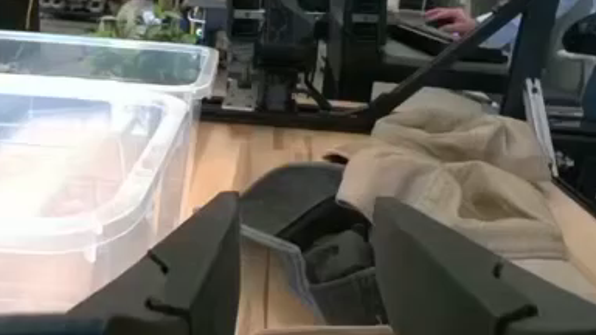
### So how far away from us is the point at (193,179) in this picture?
about 0.517 m

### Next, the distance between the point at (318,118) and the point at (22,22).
about 3.017 m

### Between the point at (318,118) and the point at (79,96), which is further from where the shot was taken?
the point at (318,118)

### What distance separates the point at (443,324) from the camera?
about 0.078 m

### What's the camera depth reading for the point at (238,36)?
about 0.669 m

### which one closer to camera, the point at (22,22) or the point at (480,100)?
the point at (480,100)

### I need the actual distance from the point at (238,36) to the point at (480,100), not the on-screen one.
about 0.402 m

